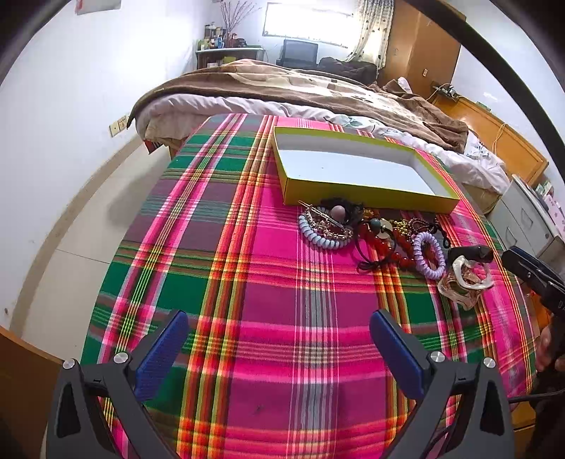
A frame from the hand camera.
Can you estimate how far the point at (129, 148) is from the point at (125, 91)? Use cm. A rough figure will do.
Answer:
45 cm
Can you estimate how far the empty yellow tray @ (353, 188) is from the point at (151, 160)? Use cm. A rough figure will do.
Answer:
141 cm
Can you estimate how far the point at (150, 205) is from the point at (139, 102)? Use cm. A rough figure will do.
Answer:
74 cm
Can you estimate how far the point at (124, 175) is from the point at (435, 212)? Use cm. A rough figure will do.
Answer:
151 cm
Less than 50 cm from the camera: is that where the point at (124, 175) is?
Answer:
nope
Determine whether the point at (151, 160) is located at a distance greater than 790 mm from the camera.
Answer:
yep
